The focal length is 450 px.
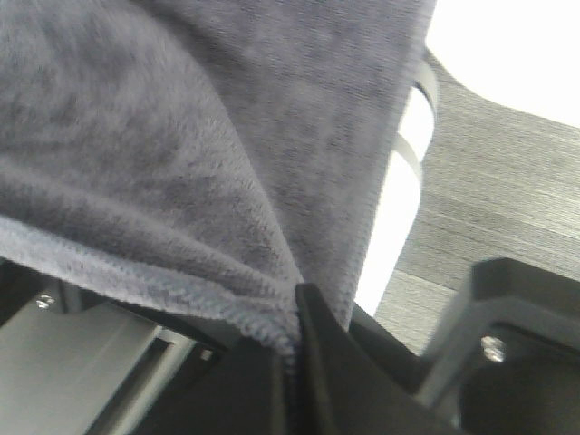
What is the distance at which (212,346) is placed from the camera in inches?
14.51

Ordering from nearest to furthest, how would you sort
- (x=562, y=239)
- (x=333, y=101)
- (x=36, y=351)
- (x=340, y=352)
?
(x=340, y=352) → (x=333, y=101) → (x=36, y=351) → (x=562, y=239)

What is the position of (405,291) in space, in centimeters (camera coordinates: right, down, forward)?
(32.5, 25.2, 128.0)

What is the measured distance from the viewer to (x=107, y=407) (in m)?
0.36

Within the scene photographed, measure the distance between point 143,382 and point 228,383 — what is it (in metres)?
0.35

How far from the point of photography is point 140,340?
383 millimetres

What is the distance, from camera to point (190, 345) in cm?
39.2

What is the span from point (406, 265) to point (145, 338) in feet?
3.13

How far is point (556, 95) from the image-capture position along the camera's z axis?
7.02 inches

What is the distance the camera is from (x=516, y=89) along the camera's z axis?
0.595 feet

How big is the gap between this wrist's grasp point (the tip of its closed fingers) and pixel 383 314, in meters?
1.30

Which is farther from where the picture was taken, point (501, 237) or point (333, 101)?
point (501, 237)

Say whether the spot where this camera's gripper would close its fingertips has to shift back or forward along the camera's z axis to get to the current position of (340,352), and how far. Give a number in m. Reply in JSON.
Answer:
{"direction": "back", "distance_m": 0.037}

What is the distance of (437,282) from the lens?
1.23 metres

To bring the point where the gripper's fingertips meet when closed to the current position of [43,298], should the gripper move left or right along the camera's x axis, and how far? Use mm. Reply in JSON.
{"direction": "left", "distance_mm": 162}

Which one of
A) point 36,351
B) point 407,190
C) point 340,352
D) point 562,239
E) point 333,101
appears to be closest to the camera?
point 340,352

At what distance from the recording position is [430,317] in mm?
1303

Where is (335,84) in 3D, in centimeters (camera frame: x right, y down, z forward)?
(2.1, -5.3, 20.7)

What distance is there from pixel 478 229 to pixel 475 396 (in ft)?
3.29

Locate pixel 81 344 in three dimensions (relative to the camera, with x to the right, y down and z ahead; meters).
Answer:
(-0.164, 0.112, 0.360)

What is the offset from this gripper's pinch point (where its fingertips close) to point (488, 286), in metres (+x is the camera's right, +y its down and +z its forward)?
(0.089, 0.007, 0.086)

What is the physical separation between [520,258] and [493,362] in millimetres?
1042

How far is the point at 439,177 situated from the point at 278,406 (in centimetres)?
105.7

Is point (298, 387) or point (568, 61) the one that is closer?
point (298, 387)

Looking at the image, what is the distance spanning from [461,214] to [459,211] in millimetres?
11

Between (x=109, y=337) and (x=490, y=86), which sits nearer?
(x=490, y=86)

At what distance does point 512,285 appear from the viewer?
20.2cm
